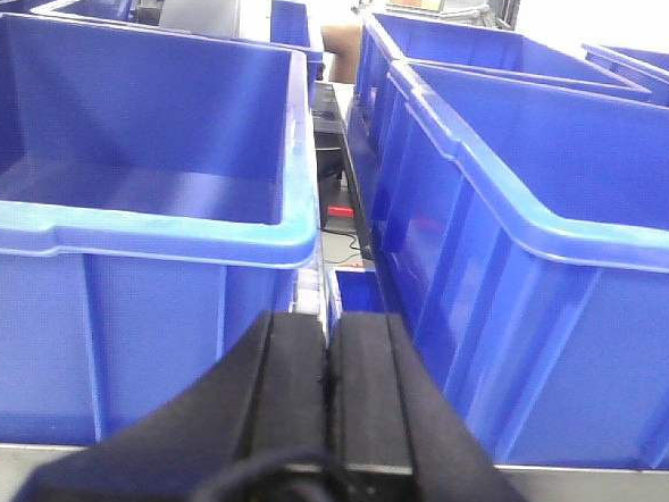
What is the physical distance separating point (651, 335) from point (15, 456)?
36.5cm

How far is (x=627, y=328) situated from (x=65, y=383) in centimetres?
30.3

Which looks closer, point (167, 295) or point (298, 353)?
point (298, 353)

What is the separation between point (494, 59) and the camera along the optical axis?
3.408 ft

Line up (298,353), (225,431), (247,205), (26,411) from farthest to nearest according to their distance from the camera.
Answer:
(247,205) > (26,411) > (298,353) > (225,431)

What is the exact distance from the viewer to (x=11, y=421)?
0.321 metres

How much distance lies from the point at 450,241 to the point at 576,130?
1.054ft

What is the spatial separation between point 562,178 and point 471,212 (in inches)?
13.67

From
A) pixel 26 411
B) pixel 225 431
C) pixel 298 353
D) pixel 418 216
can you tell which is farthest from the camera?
pixel 418 216

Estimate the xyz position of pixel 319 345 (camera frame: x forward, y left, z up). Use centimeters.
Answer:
(10.4, 0.3, -1.7)

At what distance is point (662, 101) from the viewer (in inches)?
29.39

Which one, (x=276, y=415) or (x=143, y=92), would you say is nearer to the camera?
(x=276, y=415)

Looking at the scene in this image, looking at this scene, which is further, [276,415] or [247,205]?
[247,205]

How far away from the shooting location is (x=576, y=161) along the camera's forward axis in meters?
0.634

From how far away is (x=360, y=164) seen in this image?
78.9cm

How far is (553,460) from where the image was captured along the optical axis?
36.2 centimetres

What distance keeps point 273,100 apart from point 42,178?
10.92 inches

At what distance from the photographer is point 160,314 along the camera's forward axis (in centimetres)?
28.3

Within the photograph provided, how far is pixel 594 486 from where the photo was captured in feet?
1.236

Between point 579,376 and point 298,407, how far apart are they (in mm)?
278

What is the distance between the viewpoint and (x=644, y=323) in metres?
0.304

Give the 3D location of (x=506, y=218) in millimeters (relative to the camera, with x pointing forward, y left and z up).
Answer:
(290, -87, 17)

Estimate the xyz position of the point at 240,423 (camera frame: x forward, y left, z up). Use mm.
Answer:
(77, 13, -23)
